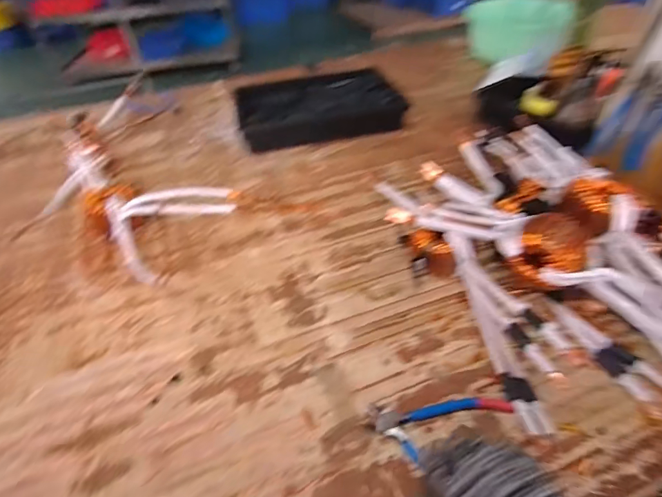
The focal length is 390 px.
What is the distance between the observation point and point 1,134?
93.2 centimetres

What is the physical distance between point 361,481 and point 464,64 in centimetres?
111.0

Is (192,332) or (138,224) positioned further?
(138,224)

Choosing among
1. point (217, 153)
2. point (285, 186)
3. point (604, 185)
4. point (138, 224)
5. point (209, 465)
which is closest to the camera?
point (209, 465)

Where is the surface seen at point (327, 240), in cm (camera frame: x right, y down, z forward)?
(-0.6, -1.3, 60.6)

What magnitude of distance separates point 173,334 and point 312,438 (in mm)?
223

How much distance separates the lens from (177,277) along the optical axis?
55.8 centimetres

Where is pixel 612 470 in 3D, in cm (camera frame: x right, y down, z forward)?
(25.4, 20.0, 34.9)

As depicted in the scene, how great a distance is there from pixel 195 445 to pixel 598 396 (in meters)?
0.416

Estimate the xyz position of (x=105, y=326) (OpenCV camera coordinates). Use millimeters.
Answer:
(-293, 101, 509)

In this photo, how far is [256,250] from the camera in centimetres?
59.7

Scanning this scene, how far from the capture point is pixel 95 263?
0.590 meters

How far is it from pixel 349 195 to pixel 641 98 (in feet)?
1.539

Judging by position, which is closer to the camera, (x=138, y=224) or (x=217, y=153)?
(x=138, y=224)

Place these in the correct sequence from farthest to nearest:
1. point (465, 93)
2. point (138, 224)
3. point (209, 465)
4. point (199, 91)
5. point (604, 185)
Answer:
point (199, 91) → point (465, 93) → point (138, 224) → point (604, 185) → point (209, 465)

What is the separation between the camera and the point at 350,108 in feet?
2.888

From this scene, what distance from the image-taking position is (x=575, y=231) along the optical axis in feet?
1.427

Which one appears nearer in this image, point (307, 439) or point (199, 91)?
point (307, 439)

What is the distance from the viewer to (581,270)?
16.66 inches

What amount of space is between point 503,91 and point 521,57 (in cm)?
21.4

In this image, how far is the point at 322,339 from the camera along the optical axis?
1.552ft

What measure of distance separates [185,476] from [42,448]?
0.515ft

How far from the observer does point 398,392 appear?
0.417m
